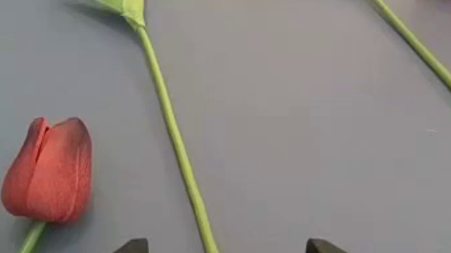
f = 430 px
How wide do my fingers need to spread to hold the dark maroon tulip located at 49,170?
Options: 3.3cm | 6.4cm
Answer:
3.3cm
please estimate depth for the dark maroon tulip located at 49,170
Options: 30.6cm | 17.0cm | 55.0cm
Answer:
17.0cm
